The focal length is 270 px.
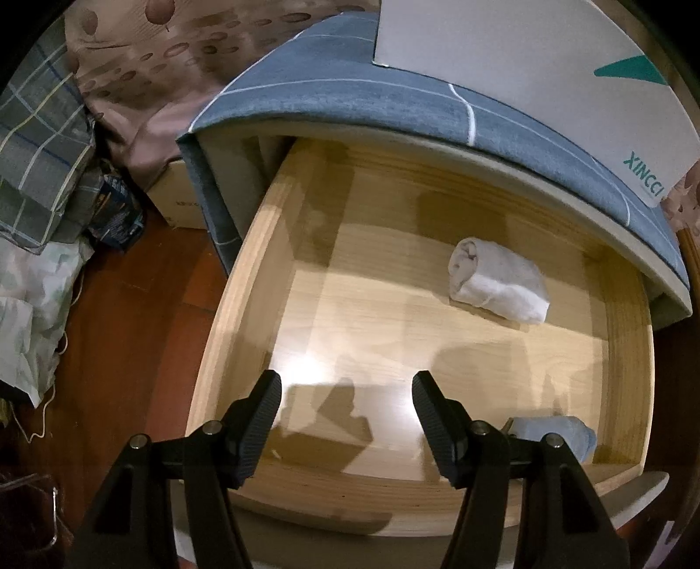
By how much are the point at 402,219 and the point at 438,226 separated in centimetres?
3.7

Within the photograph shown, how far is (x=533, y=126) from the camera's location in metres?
0.104

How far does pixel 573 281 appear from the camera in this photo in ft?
0.787

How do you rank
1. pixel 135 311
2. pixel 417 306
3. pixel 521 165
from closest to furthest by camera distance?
pixel 521 165, pixel 417 306, pixel 135 311

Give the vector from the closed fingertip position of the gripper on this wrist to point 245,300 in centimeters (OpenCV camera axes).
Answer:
(-5.3, -3.5, 0.5)

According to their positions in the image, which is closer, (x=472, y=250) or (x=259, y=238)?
(x=259, y=238)

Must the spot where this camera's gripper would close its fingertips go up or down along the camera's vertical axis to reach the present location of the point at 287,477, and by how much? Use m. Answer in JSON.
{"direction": "down", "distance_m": 0.071}

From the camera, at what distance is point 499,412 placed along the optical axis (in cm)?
19.1

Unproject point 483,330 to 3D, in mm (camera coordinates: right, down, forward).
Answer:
(121, 25, 214)

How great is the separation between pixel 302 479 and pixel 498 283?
0.627 ft

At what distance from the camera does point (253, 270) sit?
0.141 m

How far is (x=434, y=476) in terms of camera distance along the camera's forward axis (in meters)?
0.172

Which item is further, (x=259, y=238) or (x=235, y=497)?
(x=259, y=238)

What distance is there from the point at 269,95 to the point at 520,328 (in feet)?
0.869

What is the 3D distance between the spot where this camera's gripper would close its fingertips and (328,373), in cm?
6.8

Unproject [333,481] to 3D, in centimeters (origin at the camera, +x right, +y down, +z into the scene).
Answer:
(-0.8, 11.5, 14.5)

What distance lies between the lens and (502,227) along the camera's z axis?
0.253 meters

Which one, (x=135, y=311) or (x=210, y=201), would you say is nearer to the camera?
(x=210, y=201)

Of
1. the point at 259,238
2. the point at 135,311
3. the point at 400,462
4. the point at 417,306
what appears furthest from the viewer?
the point at 135,311

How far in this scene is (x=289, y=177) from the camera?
167mm

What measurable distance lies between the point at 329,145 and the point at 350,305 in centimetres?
15.7

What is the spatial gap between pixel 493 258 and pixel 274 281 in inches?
6.44

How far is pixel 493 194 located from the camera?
246 millimetres

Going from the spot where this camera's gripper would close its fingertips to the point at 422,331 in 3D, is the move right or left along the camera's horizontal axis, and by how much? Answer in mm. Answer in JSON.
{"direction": "right", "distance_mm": 62}

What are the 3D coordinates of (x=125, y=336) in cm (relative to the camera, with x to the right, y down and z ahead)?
(-54.6, 8.8, 49.6)

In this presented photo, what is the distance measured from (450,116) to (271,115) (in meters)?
0.076

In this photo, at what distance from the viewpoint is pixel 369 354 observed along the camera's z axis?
0.661 feet
